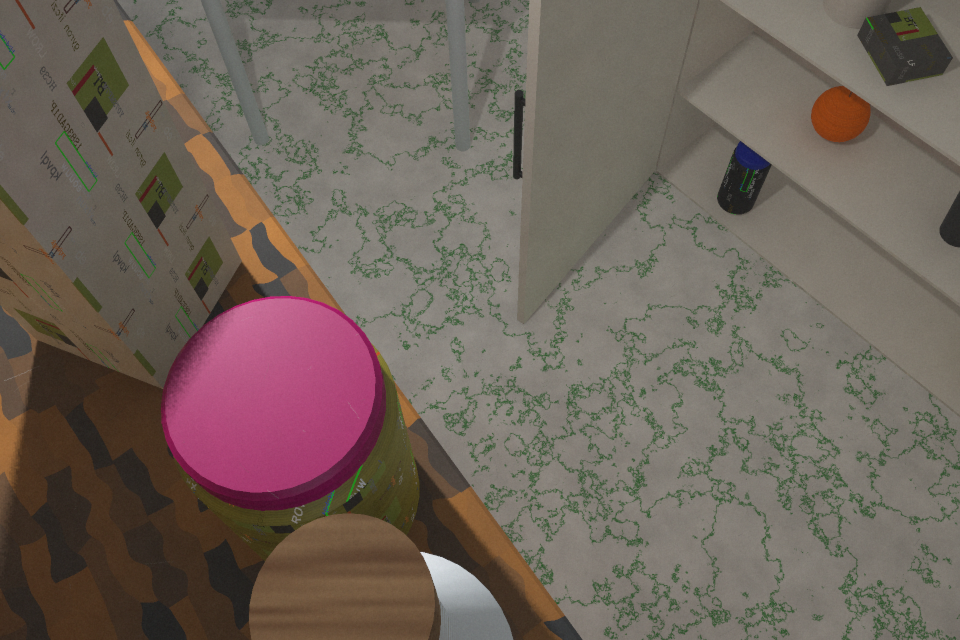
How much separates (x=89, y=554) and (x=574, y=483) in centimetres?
104.2

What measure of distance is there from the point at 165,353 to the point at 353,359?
154mm

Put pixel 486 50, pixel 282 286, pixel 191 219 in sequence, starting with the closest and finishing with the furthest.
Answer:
1. pixel 191 219
2. pixel 282 286
3. pixel 486 50

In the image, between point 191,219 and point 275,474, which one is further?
point 191,219

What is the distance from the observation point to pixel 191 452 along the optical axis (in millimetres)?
274

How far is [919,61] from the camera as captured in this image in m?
1.132

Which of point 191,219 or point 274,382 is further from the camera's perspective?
point 191,219

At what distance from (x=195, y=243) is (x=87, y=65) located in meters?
0.114

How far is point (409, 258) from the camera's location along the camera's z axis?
1554 mm

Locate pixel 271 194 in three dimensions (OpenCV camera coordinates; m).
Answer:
(-0.379, -0.228, 1.622)

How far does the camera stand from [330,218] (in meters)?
1.595

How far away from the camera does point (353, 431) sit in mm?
276

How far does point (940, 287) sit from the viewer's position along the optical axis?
1260 mm

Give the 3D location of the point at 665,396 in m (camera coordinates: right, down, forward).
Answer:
(0.296, 0.122, 1.426)

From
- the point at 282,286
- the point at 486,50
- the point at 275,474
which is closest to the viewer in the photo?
the point at 275,474

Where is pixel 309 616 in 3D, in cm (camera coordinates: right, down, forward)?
(-2.7, 4.8, 14.3)

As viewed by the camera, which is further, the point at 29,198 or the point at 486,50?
the point at 486,50

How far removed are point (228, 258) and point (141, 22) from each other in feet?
5.298

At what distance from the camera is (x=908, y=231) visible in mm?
1304

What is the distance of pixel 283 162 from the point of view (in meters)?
1.654

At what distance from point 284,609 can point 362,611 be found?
0.50 inches

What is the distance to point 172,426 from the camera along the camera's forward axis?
0.278 meters
